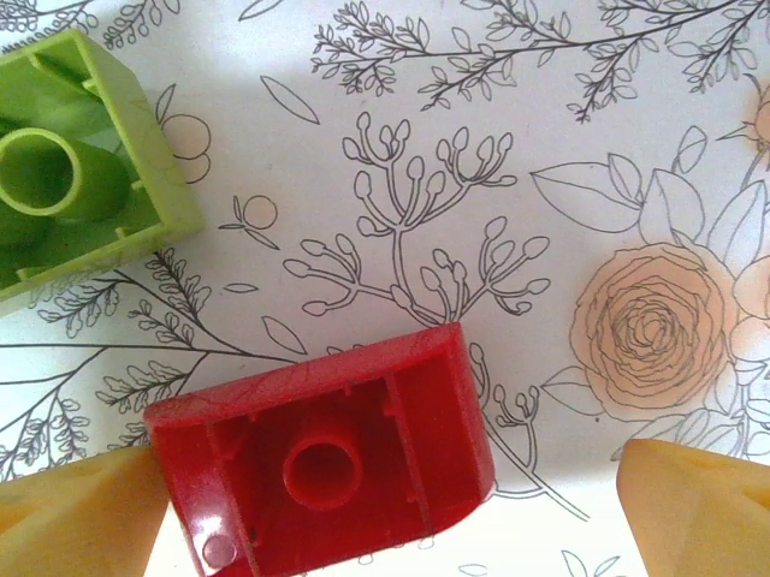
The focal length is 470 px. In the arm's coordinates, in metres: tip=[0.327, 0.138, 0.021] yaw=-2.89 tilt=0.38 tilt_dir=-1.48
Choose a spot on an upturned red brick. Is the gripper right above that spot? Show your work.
Upturned red brick: at (319, 463)
Where the gripper would land: (394, 467)
Gap right in the picture ≈ -0.014 m
Gap up in the picture ≈ 0.006 m
Picture right, in the arm's axes = (cos(yaw), sin(yaw)) = (cos(-2.89), sin(-2.89)) = (-0.969, -0.249)
Picture up, in the arm's axes = (-sin(yaw), cos(yaw)) = (0.249, -0.969)
Move = gap right × picture right + gap up × picture up = -0.014 × (-0.969, -0.249) + 0.006 × (0.249, -0.969) = (0.015, -0.002) m
Target = tip + move = (0.327, 0.138) + (0.015, -0.002) = (0.342, 0.136) m
Length of the move = √(0.015² + (-0.002)²) = 0.015 m
Lined up (within 0.02 m)? 0.015 < 0.02, so yes
